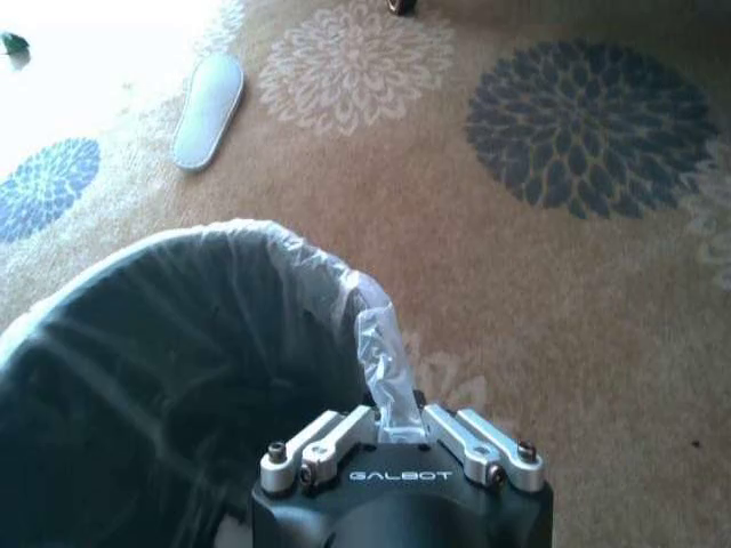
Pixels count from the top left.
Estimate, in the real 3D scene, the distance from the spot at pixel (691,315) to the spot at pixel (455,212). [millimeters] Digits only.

288

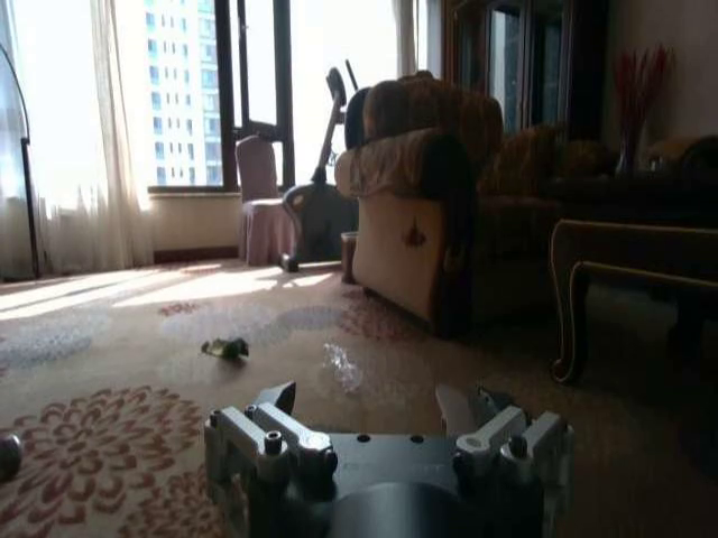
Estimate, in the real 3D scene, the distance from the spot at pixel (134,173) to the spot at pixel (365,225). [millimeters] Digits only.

2248

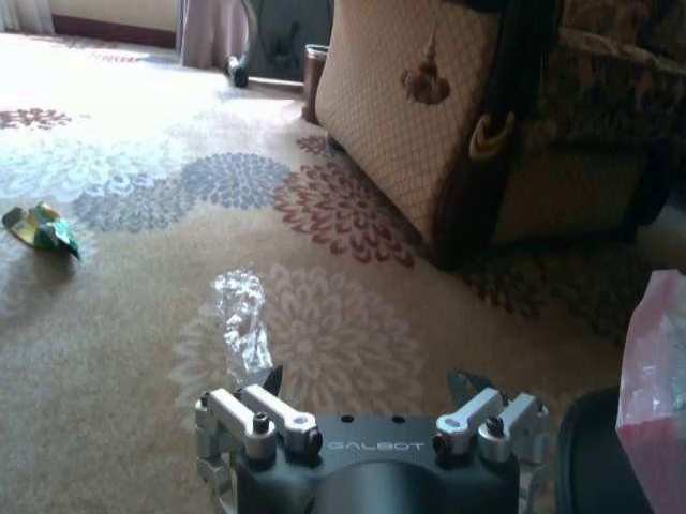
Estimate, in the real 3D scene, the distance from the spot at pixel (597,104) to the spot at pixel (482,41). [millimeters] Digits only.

331

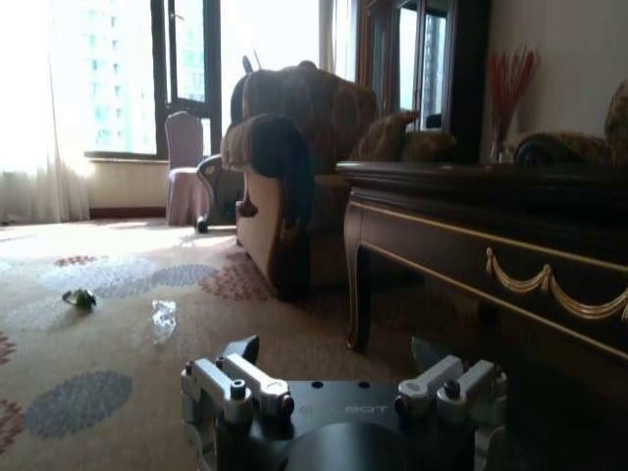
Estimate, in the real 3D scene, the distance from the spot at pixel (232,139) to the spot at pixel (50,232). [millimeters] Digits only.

2035

